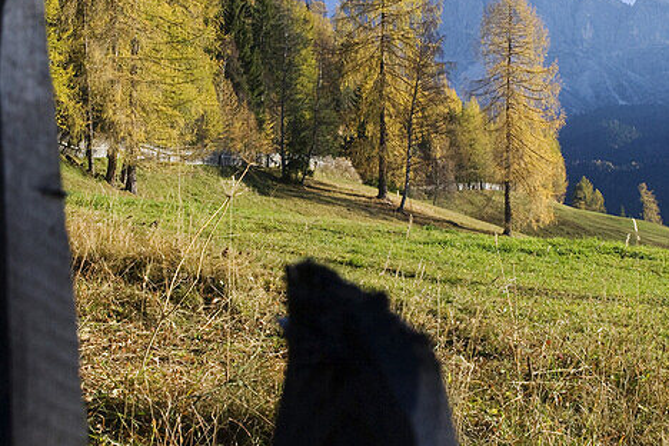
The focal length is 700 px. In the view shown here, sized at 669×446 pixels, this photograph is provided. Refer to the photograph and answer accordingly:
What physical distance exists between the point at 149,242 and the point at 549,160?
85.6 feet

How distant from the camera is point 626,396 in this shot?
3.46 meters

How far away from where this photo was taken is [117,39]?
15.9 m

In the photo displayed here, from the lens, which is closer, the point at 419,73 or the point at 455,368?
the point at 455,368

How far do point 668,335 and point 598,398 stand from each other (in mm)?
2386

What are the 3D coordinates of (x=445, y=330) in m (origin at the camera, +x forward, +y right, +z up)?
(4.12, 0.61, -0.57)

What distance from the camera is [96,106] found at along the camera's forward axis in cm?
1649

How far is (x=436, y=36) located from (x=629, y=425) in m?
25.4

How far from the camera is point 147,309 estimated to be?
3.76 metres

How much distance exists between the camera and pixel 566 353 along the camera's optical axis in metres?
4.00

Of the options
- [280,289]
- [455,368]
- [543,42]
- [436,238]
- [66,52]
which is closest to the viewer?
[455,368]

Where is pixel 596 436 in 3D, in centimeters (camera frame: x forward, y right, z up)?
(275, 93, -74)

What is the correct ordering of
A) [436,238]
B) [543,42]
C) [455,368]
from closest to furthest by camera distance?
[455,368]
[436,238]
[543,42]

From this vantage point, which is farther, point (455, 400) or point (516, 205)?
point (516, 205)

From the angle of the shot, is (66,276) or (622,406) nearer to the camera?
(66,276)

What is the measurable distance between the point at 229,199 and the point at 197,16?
51.3ft

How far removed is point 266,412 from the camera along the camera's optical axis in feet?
8.78

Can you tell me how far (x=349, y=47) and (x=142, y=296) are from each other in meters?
25.0

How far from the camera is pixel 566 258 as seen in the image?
1093 cm

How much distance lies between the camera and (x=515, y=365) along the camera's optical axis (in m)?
3.63

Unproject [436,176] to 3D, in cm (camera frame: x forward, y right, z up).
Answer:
(4173, 591, 298)

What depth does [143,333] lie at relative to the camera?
11.2 feet

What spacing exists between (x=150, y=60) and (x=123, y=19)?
52.7 inches
